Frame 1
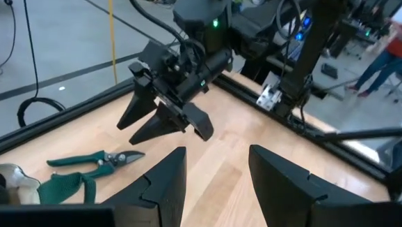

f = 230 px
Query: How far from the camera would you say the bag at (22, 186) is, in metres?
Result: about 0.213 metres
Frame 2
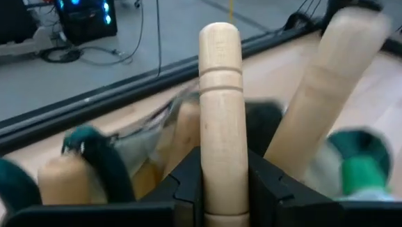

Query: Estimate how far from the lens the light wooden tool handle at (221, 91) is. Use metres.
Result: about 0.085 metres
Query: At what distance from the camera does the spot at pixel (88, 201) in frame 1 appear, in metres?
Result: about 0.244 metres
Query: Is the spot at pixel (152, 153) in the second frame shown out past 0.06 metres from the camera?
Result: yes
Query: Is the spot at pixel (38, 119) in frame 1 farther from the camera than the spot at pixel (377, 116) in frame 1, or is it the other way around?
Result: the spot at pixel (377, 116) in frame 1
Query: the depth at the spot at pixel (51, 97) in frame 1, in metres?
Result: about 1.664 metres
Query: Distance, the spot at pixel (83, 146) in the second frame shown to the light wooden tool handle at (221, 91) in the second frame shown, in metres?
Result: about 0.065 metres
